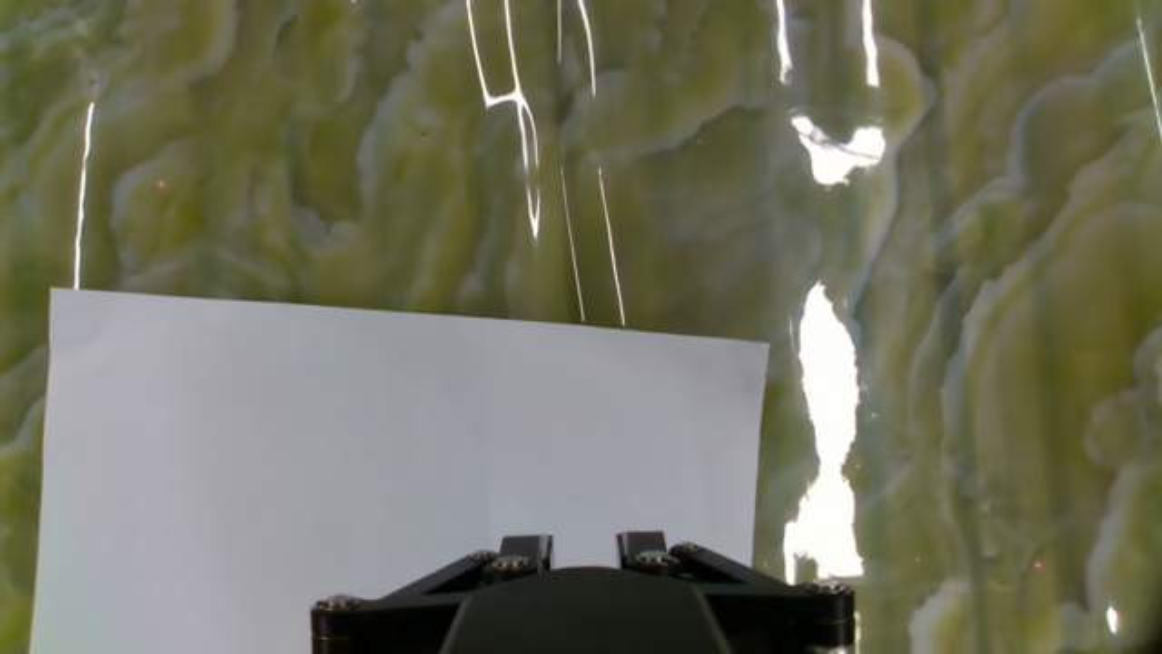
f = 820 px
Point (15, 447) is 0.000 metres above the work surface.
